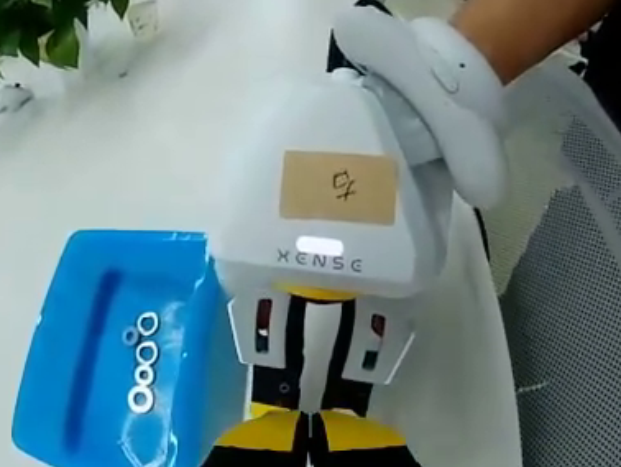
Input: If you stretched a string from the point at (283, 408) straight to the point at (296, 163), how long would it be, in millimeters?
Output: 130 millimeters.
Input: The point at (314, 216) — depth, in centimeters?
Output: 7.5 centimeters.
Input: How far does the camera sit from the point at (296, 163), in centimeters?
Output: 7.6 centimeters.
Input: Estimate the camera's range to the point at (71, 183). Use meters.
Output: 0.329 meters.
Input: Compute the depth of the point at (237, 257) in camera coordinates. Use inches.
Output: 3.1 inches.
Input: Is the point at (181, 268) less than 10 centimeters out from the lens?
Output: No.
